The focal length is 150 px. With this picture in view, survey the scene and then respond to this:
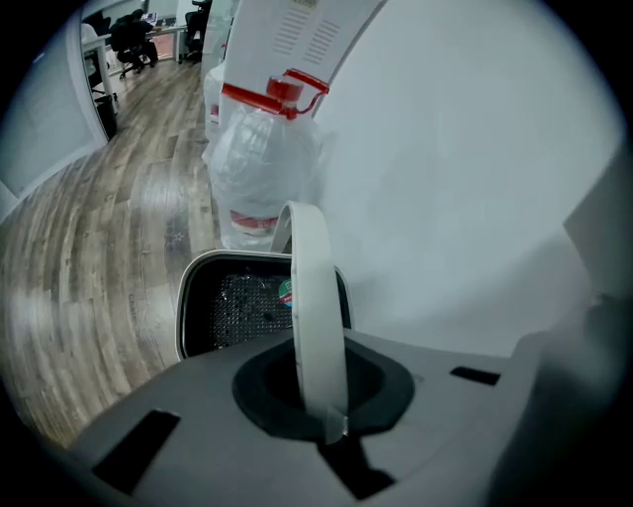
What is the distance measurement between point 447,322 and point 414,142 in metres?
0.333

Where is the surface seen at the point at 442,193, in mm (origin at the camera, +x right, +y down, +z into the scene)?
(203, -98, 189)

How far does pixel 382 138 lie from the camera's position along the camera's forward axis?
0.799ft

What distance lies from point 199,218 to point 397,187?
67.3cm

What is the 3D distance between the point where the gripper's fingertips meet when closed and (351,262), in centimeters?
33.0

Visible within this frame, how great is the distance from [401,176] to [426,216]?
3.49 inches

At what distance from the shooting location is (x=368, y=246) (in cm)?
35.7

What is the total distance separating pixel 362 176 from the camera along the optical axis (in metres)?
0.317

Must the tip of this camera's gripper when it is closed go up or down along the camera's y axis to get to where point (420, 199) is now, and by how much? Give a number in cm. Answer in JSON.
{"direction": "up", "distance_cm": 15.0}

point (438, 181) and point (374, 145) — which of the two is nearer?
point (438, 181)

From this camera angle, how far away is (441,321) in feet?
0.738

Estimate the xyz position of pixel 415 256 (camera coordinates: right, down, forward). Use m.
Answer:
(0.196, 0.006, 0.262)

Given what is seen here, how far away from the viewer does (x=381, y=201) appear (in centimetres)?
29.7

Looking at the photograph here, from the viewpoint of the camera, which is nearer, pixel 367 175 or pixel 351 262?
pixel 367 175

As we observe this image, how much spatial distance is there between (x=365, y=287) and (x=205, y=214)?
65.1 centimetres

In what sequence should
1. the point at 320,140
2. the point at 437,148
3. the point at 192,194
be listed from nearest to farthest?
the point at 437,148 → the point at 320,140 → the point at 192,194

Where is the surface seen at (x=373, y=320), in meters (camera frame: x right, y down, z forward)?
(0.163, 0.188, 0.390)

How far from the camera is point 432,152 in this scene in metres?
0.178

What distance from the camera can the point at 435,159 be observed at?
0.179 meters

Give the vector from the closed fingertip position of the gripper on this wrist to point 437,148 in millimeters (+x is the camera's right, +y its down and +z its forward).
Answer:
(186, -223, 59)

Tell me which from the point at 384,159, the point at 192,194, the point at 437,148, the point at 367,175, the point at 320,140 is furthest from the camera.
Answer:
the point at 192,194

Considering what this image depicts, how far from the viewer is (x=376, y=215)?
317 mm

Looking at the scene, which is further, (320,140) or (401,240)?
(320,140)

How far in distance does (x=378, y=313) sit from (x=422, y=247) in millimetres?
215

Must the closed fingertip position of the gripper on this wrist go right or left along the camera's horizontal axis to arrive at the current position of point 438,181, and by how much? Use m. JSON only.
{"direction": "right", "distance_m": 0.190}

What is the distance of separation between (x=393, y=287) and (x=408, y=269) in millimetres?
62

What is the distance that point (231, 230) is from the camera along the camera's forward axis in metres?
0.425
